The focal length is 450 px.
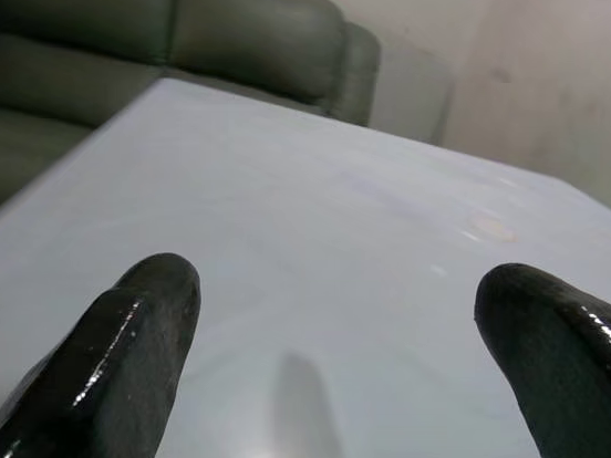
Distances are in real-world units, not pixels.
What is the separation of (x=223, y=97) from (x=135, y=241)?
48.5 cm

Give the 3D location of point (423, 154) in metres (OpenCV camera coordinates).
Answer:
(0.191, -0.121, 0.730)

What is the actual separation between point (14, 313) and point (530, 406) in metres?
0.176

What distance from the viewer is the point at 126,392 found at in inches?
2.53

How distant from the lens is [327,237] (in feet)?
1.076

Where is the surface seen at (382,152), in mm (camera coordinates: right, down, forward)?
(115, -114, 672)

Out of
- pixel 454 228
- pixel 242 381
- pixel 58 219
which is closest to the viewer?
pixel 242 381

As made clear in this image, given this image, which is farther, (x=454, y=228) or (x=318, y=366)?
(x=454, y=228)

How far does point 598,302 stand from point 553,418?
21mm

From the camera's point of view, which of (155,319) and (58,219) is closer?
(155,319)

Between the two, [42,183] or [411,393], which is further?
[42,183]

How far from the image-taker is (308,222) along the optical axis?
0.342m

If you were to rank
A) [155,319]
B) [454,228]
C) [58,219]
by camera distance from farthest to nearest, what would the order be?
[454,228], [58,219], [155,319]

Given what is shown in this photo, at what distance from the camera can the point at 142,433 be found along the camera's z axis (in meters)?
0.071

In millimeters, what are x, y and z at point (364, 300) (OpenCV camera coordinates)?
(35, 41, 261)

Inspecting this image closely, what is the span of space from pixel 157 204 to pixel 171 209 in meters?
0.011

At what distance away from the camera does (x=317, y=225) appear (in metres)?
0.343

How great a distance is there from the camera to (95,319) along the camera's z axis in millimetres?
69

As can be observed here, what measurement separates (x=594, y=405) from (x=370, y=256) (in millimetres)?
255

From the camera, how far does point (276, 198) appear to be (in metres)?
0.369

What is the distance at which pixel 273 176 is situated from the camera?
418mm

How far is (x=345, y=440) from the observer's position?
16.4 centimetres

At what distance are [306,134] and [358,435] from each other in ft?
1.682
